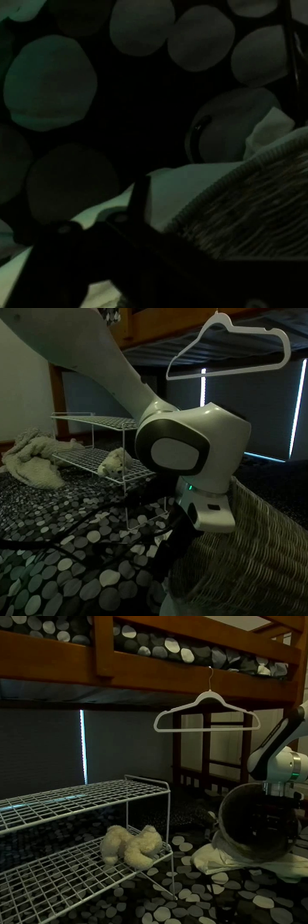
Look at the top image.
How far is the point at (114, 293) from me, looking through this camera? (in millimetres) It's roughly 245 millimetres from the lens.
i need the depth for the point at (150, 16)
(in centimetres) Approximately 25.6 centimetres.
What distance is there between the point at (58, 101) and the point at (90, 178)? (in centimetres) About 7.2 centimetres.
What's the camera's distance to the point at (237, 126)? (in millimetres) 252 millimetres, roughly.
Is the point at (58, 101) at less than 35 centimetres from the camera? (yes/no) yes
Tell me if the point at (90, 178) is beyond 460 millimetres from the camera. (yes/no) no
